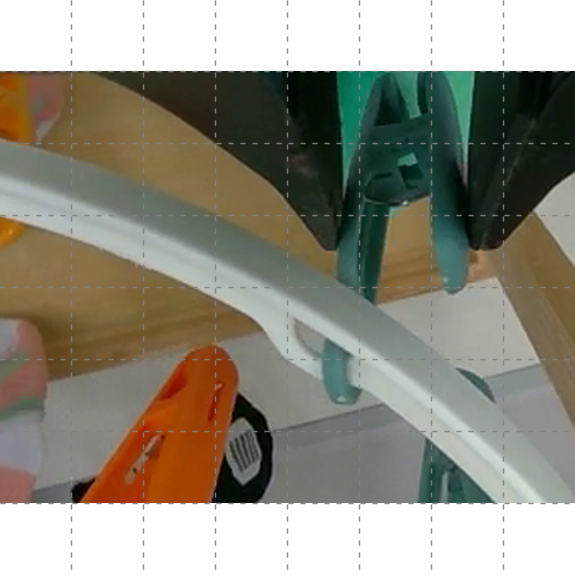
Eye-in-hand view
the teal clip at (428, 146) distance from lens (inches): 5.5
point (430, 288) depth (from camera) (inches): 23.0
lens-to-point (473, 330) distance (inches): 26.1
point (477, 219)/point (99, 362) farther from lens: point (99, 362)
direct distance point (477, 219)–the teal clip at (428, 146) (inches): 0.8
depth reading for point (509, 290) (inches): 13.8
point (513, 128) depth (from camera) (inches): 3.5
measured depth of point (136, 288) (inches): 25.0
